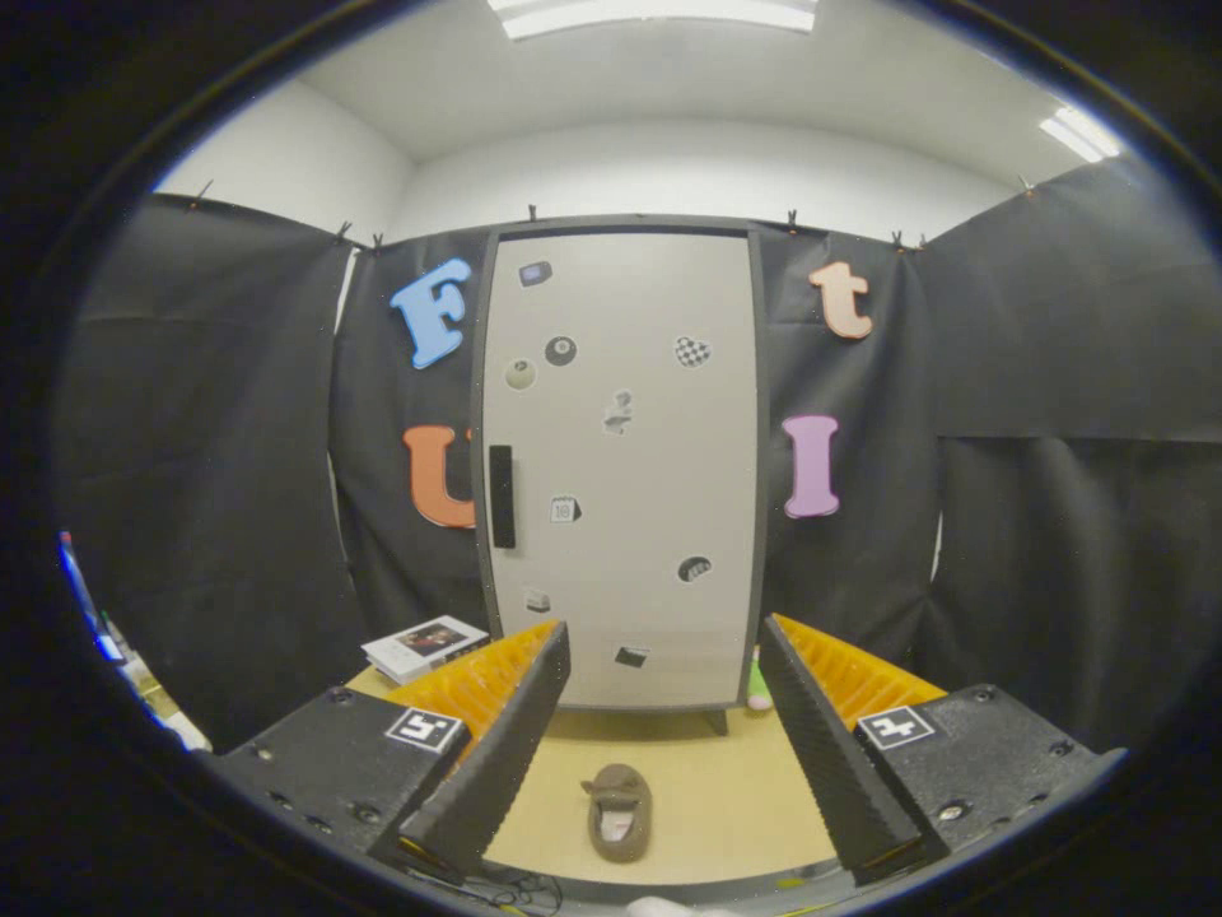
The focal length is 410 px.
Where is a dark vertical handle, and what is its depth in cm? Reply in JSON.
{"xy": [502, 496], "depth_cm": 54.6}
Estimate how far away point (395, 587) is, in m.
1.029
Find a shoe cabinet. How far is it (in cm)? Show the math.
Position in the image: (623, 465)
Edges: (471, 465), (758, 465)
Apparent span = 758 - 471 = 287 px
Real span ≈ 40.4 cm
Distance = focal length * real span / apparent span = 410 * 40.4 / 287 = 57.7 cm
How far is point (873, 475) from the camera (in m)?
1.071
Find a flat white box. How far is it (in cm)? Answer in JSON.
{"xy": [427, 647], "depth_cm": 70.3}
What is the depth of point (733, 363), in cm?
54.8
